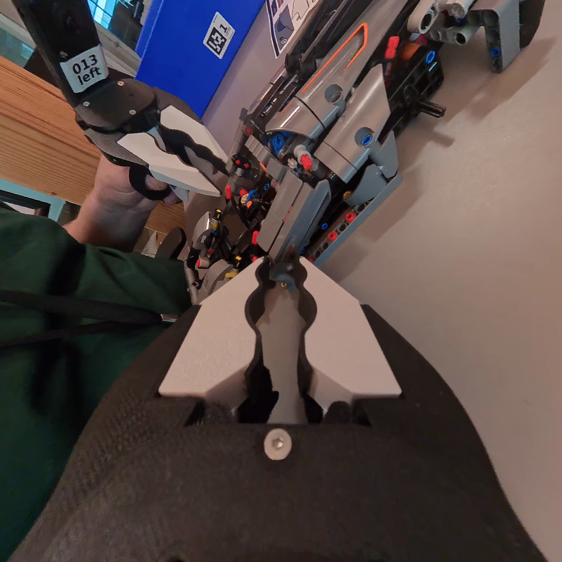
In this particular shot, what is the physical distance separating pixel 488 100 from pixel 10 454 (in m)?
0.327

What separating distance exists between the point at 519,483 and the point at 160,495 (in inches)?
4.74

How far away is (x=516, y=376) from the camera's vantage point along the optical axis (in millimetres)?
91

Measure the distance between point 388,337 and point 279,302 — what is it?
0.116 meters

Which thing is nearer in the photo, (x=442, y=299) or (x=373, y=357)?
(x=373, y=357)

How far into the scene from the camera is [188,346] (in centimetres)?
7.6

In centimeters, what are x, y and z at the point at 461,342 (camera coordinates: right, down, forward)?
(8.0, 2.7, 10.5)

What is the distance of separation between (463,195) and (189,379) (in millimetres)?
143

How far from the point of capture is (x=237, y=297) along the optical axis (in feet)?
0.321

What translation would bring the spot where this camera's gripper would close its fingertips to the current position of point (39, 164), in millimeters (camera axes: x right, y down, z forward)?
(-513, -233, 349)

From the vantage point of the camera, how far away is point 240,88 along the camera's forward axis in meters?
0.329

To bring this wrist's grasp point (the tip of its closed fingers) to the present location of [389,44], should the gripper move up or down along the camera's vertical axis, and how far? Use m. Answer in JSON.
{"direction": "up", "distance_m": 0.095}

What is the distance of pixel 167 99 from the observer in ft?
0.780

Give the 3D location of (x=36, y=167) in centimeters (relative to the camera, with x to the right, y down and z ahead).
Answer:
(-52.4, -24.3, 50.4)

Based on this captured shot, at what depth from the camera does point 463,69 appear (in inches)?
5.01

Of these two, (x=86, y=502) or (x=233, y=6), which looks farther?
(x=233, y=6)

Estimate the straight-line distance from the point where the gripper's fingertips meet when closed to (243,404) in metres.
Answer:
0.110

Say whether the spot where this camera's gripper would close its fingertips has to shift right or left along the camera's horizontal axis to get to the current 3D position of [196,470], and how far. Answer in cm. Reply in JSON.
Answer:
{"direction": "left", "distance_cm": 1.7}

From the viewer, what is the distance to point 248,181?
0.626 ft

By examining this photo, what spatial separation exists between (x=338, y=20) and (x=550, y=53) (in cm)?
9.4

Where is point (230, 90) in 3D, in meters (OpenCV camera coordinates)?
(-0.076, -0.285, 0.352)

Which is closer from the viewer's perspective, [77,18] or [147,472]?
[147,472]

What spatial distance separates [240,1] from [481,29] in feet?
1.159

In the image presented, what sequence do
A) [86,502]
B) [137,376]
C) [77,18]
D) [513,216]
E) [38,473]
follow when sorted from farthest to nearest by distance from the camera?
1. [77,18]
2. [38,473]
3. [513,216]
4. [137,376]
5. [86,502]

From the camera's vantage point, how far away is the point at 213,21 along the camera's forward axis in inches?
12.84

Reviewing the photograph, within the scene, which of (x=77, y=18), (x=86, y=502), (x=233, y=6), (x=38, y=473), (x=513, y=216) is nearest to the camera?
(x=86, y=502)

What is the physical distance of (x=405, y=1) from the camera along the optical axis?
10.5cm
